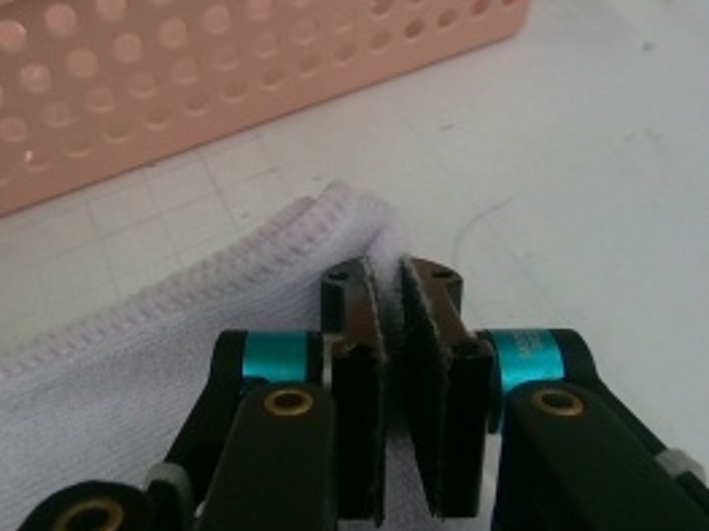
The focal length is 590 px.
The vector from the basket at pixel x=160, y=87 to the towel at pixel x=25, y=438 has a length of 12.0 centimeters.
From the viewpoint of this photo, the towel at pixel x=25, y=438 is 14.8 centimeters away.
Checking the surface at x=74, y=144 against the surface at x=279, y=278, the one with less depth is the surface at x=279, y=278.
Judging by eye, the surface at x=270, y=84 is 22.1 centimeters from the camera.
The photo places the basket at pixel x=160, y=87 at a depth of 20.0 centimeters.
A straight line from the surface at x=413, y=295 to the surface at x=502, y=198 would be 12.0 centimeters long.
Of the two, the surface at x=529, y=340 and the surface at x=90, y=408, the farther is the surface at x=90, y=408.
